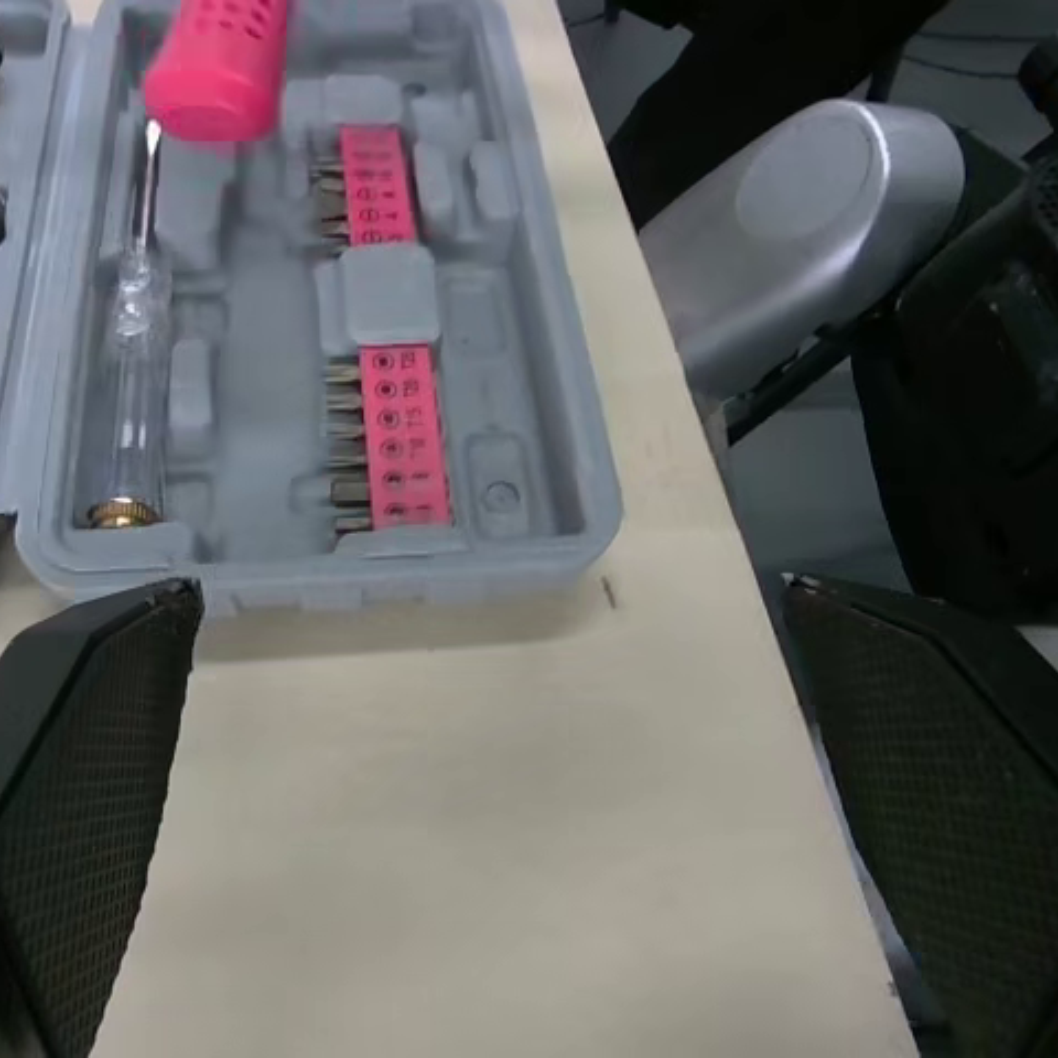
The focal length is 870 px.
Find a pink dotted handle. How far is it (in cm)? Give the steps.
Pixel: (214, 78)
Edge pixels: (152, 64), (284, 74)
Apparent span = √((284 − 152)² + (74 − 64)²) = 132 px
Actual span ≈ 2.3 cm
Depth = focal length × actual span ÷ apparent span = 870 × 2.3 ÷ 132 = 15.2 cm
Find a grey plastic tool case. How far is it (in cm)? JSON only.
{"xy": [267, 307], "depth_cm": 21.2}
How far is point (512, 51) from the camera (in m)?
0.256
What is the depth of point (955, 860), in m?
0.071
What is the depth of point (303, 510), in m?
0.187
